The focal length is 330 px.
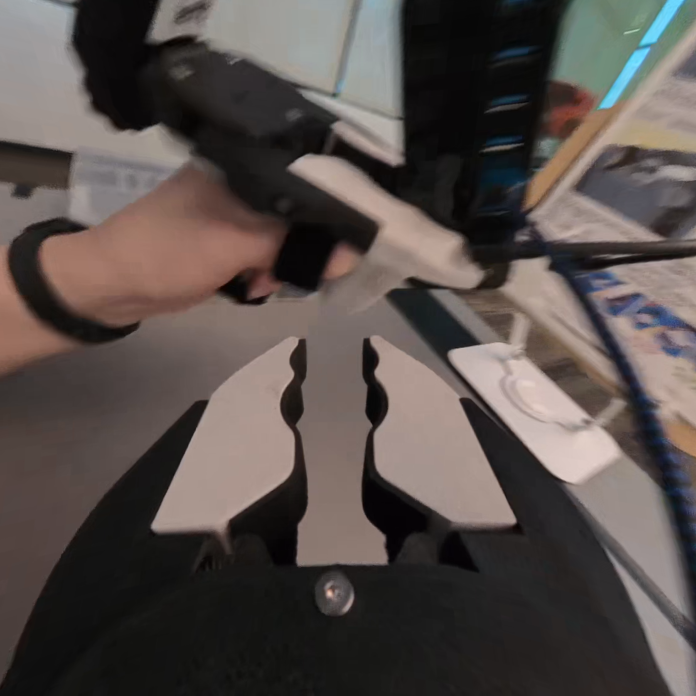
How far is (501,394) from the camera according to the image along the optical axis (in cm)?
47.9

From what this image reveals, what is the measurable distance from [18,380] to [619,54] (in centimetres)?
574.3

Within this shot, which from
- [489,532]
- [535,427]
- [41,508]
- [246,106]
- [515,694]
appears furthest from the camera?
[535,427]

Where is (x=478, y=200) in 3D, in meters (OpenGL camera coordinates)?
(0.052, 0.058, -0.137)

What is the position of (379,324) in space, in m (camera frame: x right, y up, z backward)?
(0.047, 0.033, -0.517)

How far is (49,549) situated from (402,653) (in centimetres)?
26.7

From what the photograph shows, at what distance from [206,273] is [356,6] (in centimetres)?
326.0

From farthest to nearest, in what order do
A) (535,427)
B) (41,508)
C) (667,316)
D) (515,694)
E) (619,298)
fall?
1. (535,427)
2. (619,298)
3. (667,316)
4. (41,508)
5. (515,694)

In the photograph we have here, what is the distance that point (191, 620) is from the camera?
0.045m

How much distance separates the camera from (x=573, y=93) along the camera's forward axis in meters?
3.154

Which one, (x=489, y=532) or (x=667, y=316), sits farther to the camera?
(x=667, y=316)

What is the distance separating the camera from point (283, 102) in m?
0.147

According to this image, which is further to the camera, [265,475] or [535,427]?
[535,427]

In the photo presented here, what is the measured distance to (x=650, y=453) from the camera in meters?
0.094

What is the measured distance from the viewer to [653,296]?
1.085 feet

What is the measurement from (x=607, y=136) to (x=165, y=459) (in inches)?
19.92

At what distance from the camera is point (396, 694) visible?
39mm

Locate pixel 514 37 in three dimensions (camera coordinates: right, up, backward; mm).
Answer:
(50, 94, -108)

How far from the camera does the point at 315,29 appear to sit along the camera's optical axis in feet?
7.878

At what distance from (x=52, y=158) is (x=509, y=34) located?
290.7cm

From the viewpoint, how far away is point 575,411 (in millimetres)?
504

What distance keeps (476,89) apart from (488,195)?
1.36 inches

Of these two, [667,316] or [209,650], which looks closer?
[209,650]
